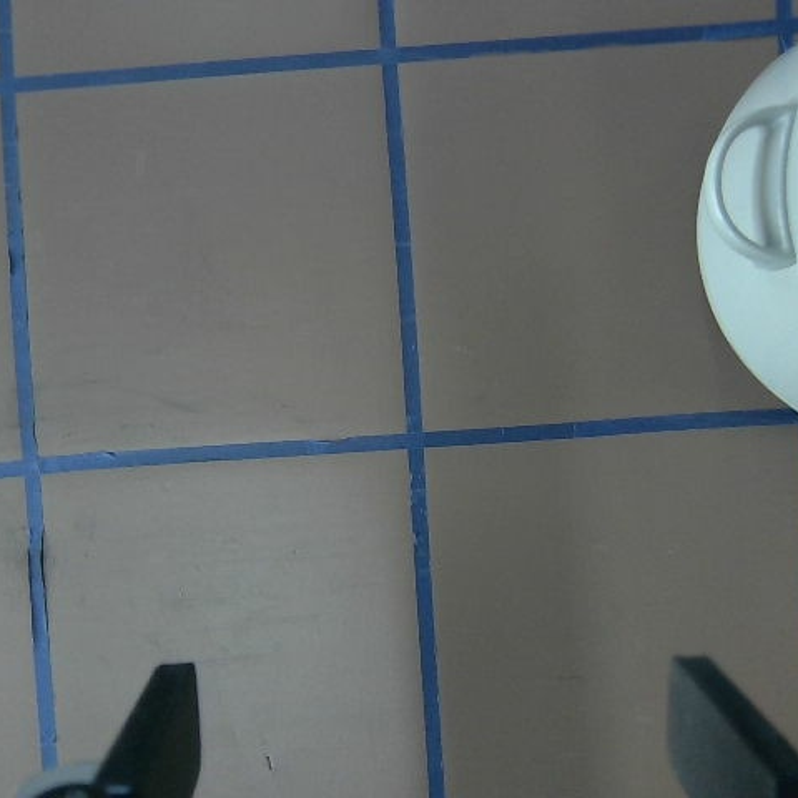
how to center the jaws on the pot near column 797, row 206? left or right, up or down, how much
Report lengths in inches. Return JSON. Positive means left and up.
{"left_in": -7.0, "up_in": 4.9}
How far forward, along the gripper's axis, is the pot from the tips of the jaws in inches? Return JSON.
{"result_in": 7.6}
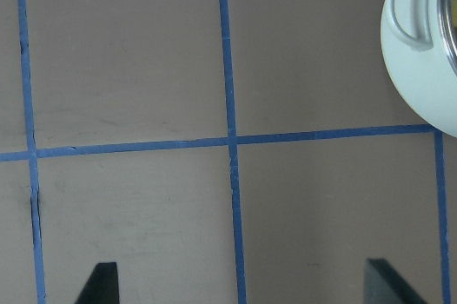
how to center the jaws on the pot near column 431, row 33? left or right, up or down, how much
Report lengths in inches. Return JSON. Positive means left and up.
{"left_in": -7.1, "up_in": 4.6}
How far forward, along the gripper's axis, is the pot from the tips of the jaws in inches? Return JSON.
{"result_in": 7.8}
